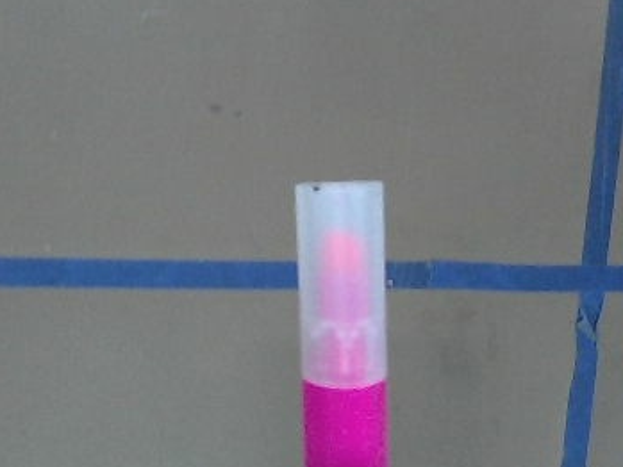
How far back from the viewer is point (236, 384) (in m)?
0.29

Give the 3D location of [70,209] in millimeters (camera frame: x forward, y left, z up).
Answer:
(273, 80, 8)

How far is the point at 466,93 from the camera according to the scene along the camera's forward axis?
0.940 ft

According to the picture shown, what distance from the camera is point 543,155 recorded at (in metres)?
0.29

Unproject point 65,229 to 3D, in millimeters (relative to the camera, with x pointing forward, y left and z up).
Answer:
(274, 82, 1)

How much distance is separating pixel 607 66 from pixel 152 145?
15.9 centimetres

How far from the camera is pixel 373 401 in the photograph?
14.5cm

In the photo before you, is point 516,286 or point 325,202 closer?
point 325,202

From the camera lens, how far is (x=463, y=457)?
0.31 m

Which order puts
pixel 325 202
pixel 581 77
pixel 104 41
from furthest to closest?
pixel 581 77, pixel 104 41, pixel 325 202

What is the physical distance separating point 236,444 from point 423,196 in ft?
0.36

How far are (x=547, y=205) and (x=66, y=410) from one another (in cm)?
18.4

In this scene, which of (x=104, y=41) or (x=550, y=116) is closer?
(x=104, y=41)

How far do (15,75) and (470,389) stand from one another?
0.19 metres

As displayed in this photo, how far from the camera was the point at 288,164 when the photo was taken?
0.924ft

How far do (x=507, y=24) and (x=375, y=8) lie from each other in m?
0.05

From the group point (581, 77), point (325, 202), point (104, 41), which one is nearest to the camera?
point (325, 202)

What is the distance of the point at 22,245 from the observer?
0.27 m

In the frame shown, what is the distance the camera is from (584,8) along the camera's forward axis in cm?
28.7

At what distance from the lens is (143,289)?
28.2cm

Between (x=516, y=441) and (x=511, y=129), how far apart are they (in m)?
0.12

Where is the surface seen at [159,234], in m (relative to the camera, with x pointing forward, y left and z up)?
(0.279, 0.051, 0.000)

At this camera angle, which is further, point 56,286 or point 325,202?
point 56,286
